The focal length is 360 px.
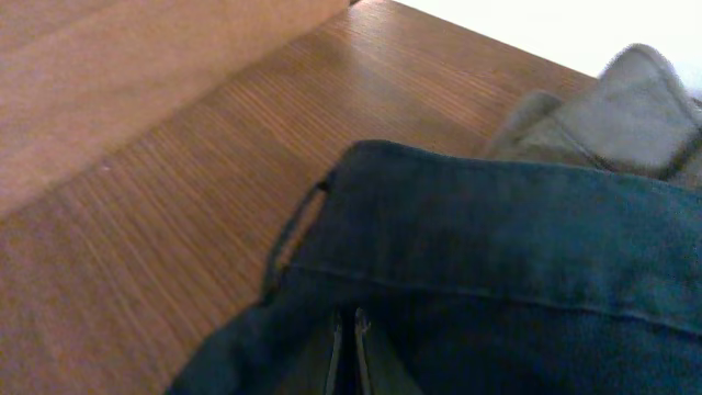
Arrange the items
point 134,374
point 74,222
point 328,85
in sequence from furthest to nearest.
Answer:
point 328,85
point 74,222
point 134,374

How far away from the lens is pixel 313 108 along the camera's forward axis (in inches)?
8.83

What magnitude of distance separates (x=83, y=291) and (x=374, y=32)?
245 millimetres

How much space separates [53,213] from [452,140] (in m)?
0.223

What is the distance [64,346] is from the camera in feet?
0.486

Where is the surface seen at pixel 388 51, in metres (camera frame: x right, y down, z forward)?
(0.027, -0.105, 0.254)

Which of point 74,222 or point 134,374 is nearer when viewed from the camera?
point 134,374

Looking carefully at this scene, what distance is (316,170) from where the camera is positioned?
193mm

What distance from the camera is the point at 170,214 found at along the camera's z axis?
0.184 metres

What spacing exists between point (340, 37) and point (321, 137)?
0.107 metres

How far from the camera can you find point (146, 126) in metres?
0.220

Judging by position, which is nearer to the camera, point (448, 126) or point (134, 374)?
point (134, 374)

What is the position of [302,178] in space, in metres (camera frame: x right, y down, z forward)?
(-0.026, -0.011, 0.190)

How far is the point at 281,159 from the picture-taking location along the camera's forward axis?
20.0 cm

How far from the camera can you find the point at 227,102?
234 millimetres

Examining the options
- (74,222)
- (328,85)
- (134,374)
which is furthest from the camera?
(328,85)

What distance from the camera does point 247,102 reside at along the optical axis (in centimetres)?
23.3

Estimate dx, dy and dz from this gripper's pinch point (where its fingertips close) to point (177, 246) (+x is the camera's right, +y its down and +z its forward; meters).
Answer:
(-0.084, -0.011, 0.077)

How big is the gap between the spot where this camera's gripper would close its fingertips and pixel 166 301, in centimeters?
10.1

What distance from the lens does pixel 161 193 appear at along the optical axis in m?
0.193

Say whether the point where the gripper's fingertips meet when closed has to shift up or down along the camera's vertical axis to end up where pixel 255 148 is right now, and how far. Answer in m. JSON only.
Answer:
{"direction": "up", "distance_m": 0.063}

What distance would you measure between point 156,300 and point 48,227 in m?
0.086

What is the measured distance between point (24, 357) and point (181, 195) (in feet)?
0.302

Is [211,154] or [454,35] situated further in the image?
[454,35]

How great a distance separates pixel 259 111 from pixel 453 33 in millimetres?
152

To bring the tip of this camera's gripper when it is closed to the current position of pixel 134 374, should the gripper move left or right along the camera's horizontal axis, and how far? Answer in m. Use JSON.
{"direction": "left", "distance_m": 0.084}

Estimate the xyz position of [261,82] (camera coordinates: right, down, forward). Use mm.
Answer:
(-62, -80, 245)
